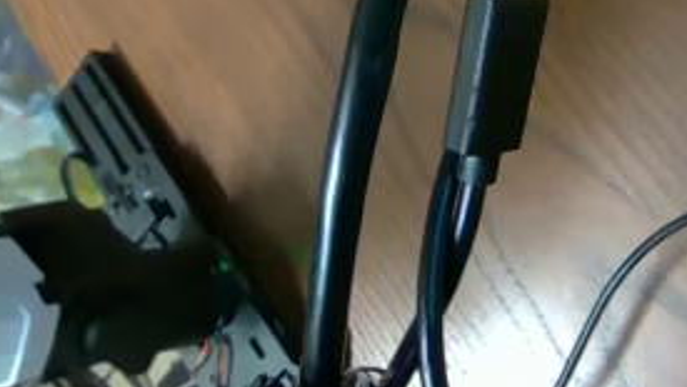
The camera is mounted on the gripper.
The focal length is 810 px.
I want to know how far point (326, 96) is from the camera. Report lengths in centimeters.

49.9

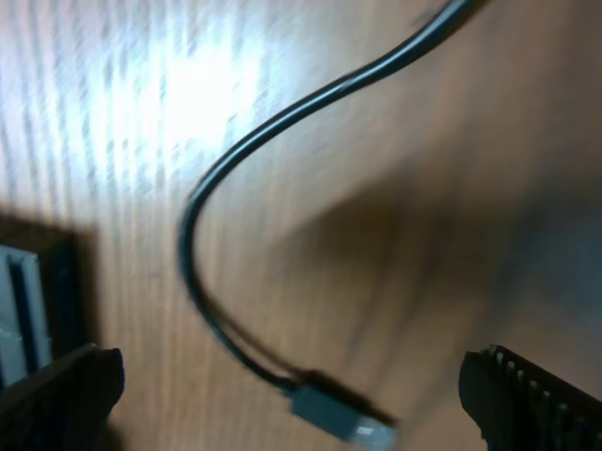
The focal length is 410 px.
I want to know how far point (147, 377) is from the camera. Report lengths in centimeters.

17.8

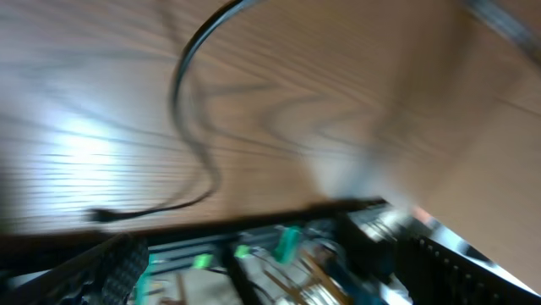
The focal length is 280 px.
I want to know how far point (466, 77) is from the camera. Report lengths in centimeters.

56.1

